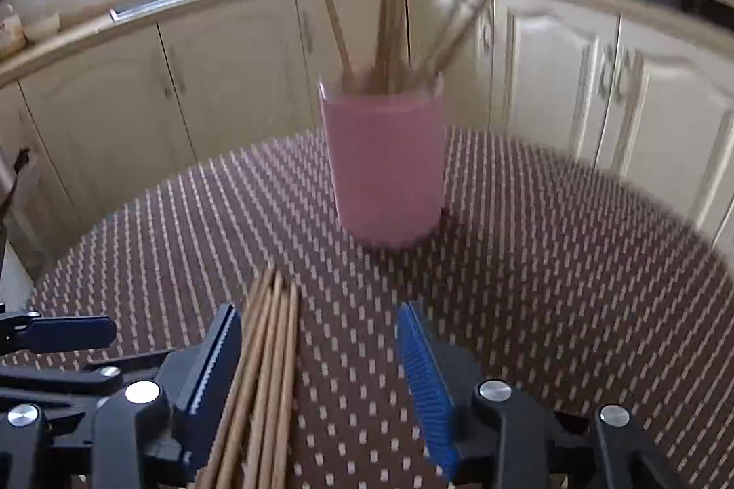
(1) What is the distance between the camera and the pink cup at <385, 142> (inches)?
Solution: 10.3 inches
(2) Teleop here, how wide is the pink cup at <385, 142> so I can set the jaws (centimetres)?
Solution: 8.2 centimetres
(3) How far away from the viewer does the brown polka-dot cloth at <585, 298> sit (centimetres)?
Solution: 24.6 centimetres
